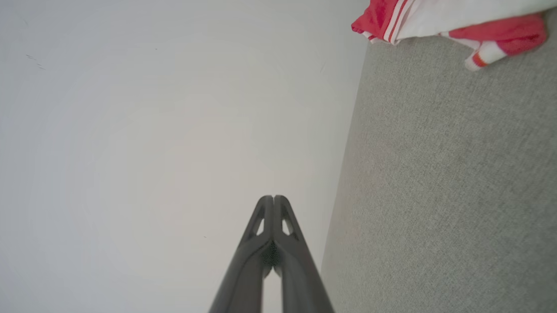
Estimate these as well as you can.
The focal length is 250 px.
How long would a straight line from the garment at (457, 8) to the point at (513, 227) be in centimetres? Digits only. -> 12.1
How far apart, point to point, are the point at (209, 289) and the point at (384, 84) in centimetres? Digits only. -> 78.4
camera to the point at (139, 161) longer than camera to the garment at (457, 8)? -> yes
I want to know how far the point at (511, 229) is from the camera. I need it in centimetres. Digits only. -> 12.7
